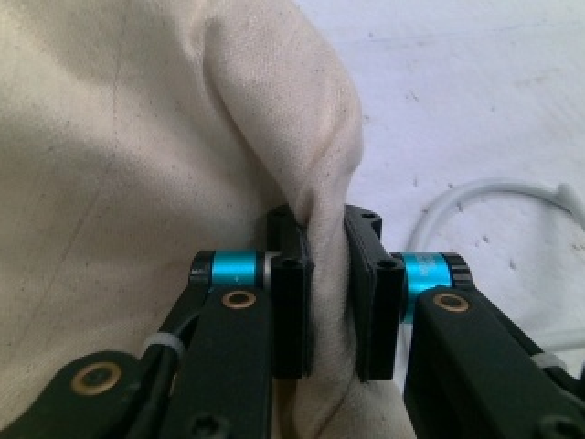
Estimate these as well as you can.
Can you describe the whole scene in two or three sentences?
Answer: A black two-jawed gripper with bright blue parts is pinching a fold of beige fabric. The fabric fills much of the left side, and a scuffed white surface lies to the right. A pale cable curves across that surface.
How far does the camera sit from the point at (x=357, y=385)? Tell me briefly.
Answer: Looks like 0.089m.
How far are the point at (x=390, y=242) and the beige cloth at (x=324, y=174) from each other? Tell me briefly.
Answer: Just about 0.053m.
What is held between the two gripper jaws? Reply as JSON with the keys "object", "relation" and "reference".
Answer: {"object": "beige cloth", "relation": "between", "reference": "gripper jaws"}
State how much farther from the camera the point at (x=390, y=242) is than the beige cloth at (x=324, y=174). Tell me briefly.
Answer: That's about 0.041m.
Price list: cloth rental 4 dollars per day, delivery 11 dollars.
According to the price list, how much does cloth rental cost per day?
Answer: Cloth rental costs 4 dollars per day.
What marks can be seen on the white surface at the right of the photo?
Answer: Small dark specks and scuffs
